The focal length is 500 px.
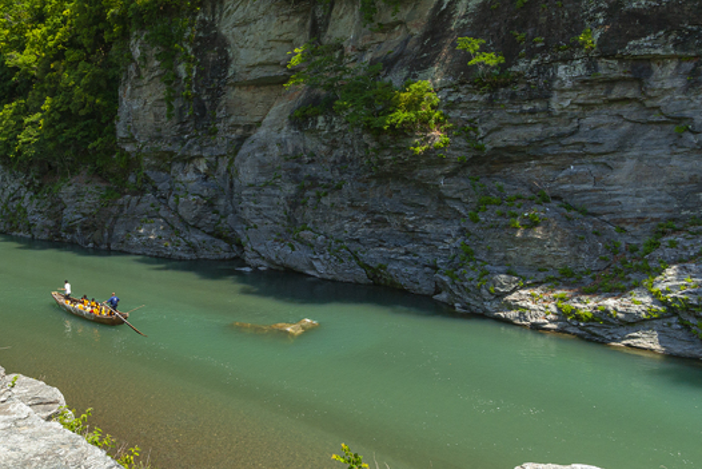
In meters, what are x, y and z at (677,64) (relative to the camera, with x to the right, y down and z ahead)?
(7.70, -4.33, 14.43)

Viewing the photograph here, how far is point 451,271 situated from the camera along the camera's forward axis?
16.7 m

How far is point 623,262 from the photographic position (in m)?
14.8

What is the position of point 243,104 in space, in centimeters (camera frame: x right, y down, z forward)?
(-475, -564, 2069)

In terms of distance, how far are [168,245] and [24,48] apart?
1714 centimetres

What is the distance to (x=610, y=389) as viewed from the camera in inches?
464

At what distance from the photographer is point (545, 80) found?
15.3 m

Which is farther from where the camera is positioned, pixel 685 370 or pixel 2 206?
pixel 2 206

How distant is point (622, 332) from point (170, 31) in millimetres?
20237

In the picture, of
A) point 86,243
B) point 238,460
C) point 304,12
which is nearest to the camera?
point 238,460

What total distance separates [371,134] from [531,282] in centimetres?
632

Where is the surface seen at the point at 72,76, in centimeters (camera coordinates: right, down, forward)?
(-1534, -870, 2406)

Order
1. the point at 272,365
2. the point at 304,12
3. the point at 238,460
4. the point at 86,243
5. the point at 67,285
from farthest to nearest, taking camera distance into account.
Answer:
the point at 86,243 → the point at 304,12 → the point at 67,285 → the point at 272,365 → the point at 238,460

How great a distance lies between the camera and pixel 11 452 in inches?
173

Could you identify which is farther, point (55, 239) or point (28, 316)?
point (55, 239)

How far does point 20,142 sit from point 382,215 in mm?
22266

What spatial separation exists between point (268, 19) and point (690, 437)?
17.2m

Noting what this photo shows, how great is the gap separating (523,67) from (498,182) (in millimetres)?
3320

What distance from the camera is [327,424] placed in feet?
30.9

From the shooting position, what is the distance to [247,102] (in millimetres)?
20620

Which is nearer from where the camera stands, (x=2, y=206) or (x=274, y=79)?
(x=274, y=79)

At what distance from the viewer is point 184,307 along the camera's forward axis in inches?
611

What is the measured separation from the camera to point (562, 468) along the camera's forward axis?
21.3 ft
